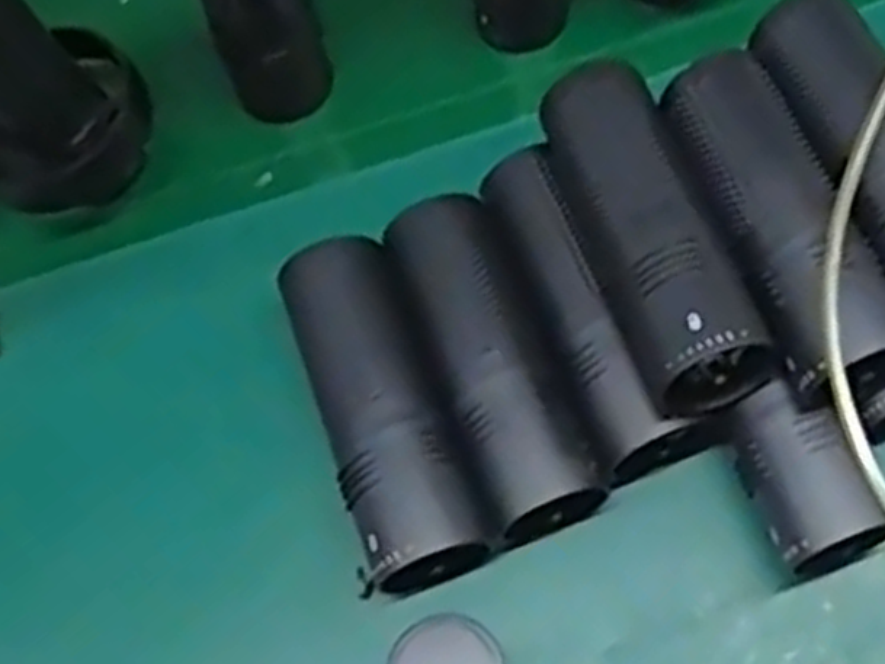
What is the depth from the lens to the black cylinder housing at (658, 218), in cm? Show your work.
Edges: (566, 75), (732, 405)
Actual size across the line of sight ~ 16.5 cm
Size in the image = sqrt((732 - 566)**2 + (405 - 75)**2) = 369 px
Focal length ~ 1160 px
Distance from the camera = focal length * actual size / size in the image = 1160 * 16.5 / 369 = 51.9 cm
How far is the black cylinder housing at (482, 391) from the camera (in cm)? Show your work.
Edges: (428, 199), (559, 526)
Actual size across the line of sight ~ 16.8 cm
Size in the image = sqrt((559 - 428)**2 + (526 - 199)**2) = 352 px
Distance from the camera = focal length * actual size / size in the image = 1160 * 16.8 / 352 = 55.4 cm
